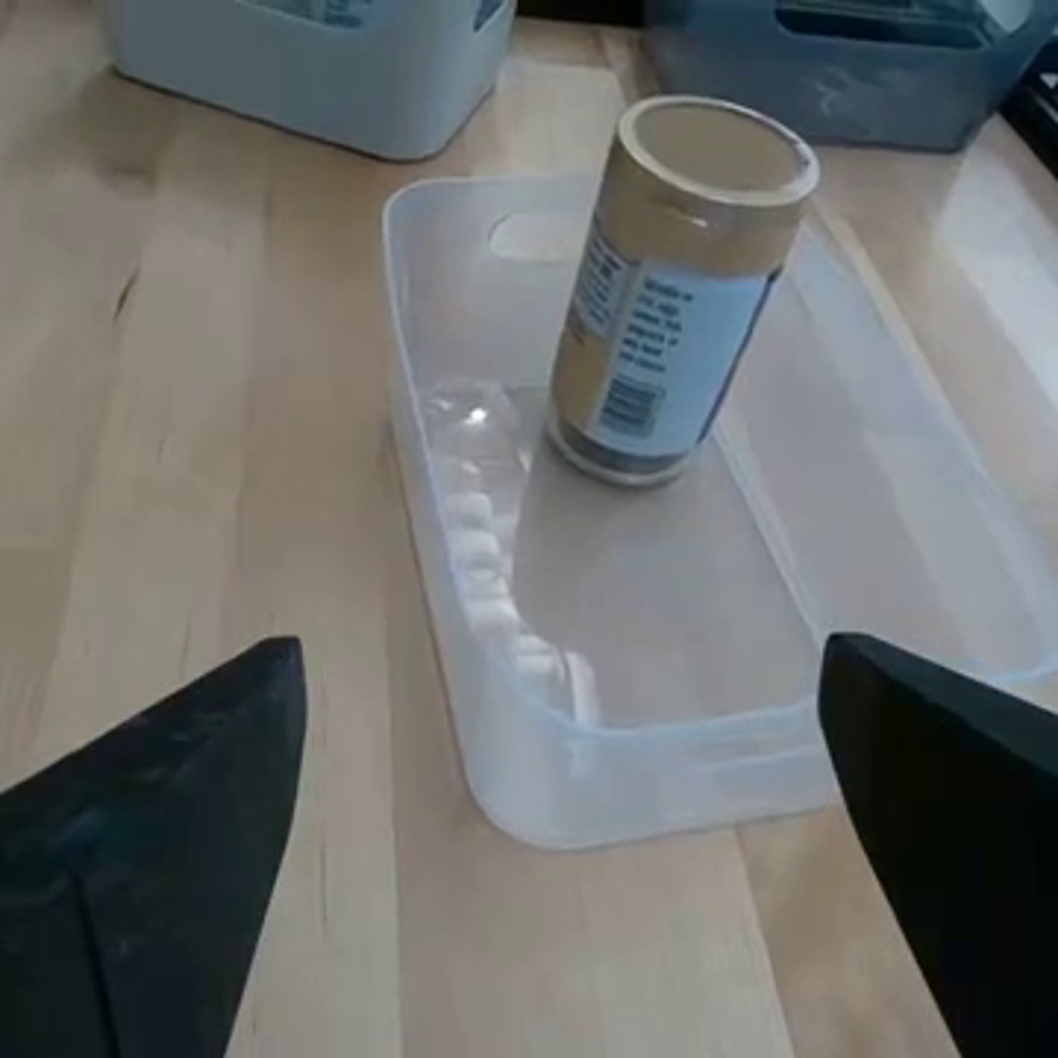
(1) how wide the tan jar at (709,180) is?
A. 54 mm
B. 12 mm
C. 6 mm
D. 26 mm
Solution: A.
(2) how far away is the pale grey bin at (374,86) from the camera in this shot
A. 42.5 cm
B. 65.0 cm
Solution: A.
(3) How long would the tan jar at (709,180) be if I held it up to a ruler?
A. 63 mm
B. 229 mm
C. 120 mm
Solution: C.
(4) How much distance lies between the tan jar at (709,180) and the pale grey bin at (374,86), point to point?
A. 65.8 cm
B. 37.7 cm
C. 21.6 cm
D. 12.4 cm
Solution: C.
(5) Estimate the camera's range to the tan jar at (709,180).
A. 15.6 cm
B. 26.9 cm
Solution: B.
